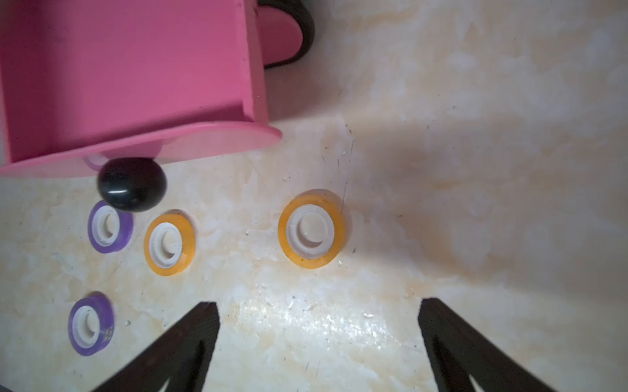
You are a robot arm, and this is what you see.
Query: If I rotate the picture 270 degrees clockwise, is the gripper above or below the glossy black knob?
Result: Above.
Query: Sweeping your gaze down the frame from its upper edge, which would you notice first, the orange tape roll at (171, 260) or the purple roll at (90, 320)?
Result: The orange tape roll.
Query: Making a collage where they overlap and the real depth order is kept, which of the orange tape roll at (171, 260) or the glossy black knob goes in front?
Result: The glossy black knob.
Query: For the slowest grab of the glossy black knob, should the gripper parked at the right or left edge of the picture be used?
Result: Right.
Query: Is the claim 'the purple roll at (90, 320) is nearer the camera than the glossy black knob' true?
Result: No.
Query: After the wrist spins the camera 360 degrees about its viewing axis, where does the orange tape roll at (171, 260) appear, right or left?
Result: Left.
